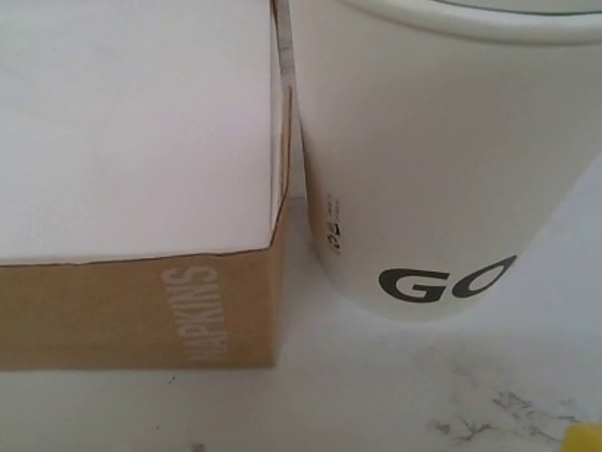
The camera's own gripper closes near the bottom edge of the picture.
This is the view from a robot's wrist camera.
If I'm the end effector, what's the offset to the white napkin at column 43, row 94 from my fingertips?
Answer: left 7.2 cm, up 3.2 cm, forward 11.0 cm
